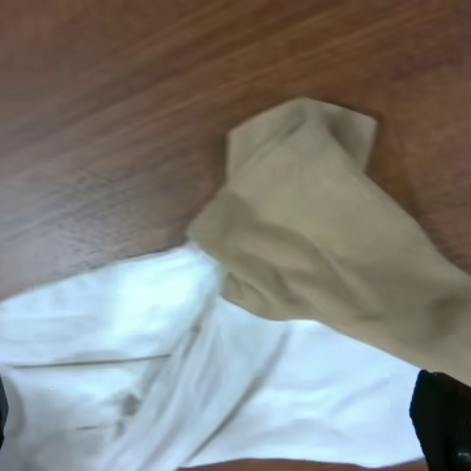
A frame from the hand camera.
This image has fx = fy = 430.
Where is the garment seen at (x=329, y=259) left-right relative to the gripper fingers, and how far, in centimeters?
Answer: Right: 5.1 centimeters.
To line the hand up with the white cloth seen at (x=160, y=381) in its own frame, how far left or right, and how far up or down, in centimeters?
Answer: Left: 3.1 centimeters; down: 9.2 centimeters.
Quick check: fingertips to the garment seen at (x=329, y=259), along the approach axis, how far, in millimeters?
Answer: About 102 millimeters.
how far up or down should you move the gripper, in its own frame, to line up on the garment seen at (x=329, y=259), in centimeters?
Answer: Down: 2.1 centimeters.
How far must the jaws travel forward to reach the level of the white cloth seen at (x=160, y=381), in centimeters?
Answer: About 9.9 centimeters.
